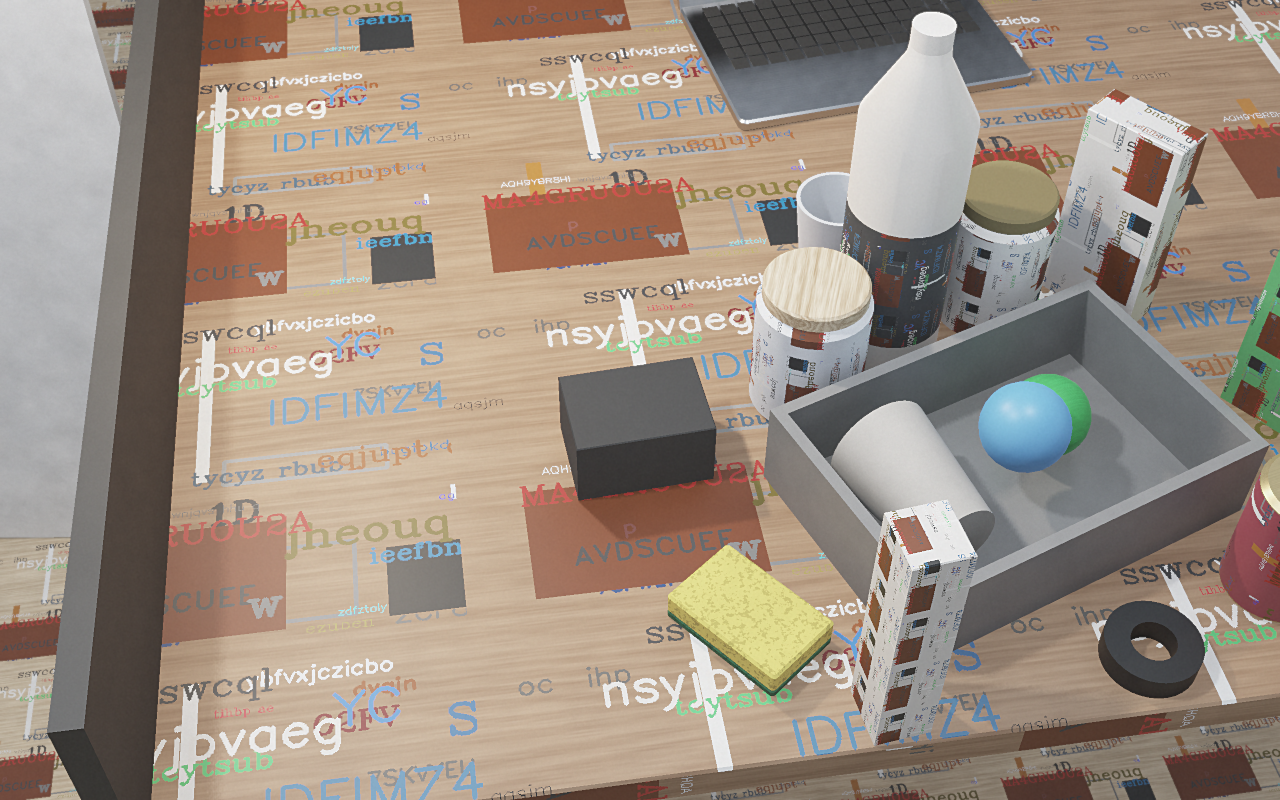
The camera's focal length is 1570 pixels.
The photo places the ball at (1025, 427) at a depth of 1115 mm.
The photo places the spot at (452, 139) at a depth of 1491 mm.
The photo places the bottle at (911, 188) at a depth of 1128 mm.
The photo places the jar at (1001, 243) at a depth of 1223 mm.
The photo places the spot at (57, 502) at a depth of 2060 mm.
